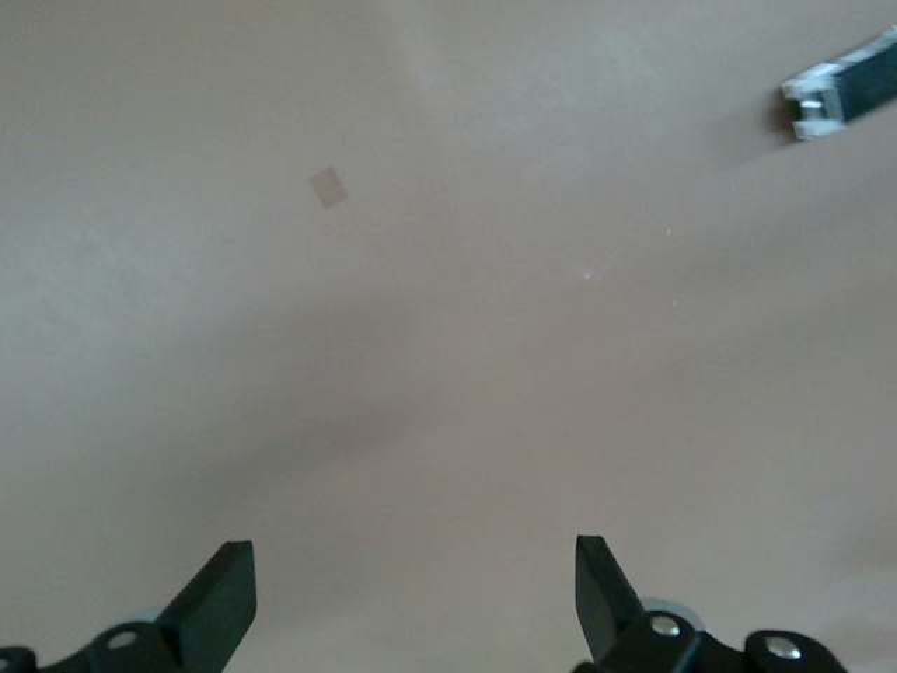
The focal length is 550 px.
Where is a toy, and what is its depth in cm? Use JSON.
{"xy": [841, 93], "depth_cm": 46.3}
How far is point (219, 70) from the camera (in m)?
0.446
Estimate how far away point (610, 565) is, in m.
0.128
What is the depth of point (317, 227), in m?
0.482
